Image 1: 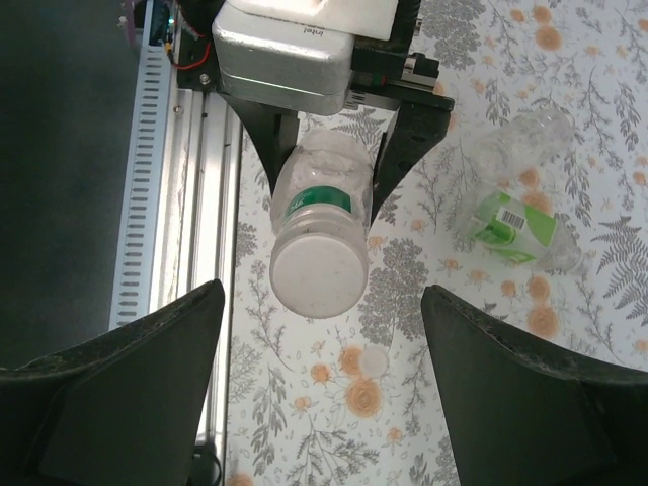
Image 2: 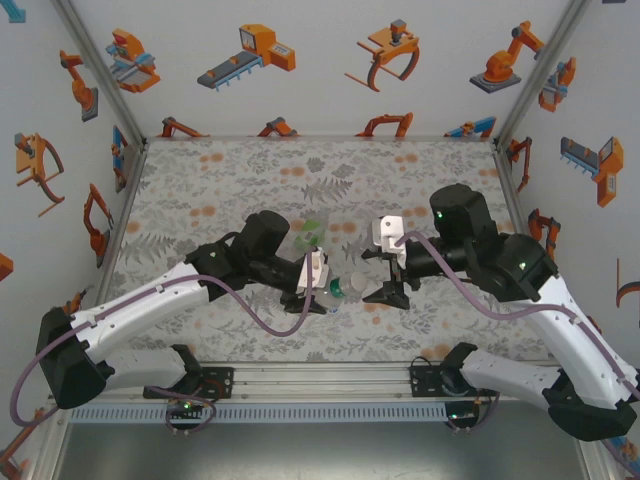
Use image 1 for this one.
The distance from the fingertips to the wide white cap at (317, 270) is 0.4 inches.
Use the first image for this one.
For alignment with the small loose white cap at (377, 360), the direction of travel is right.
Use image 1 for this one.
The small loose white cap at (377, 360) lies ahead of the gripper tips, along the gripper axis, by 4.0 inches.
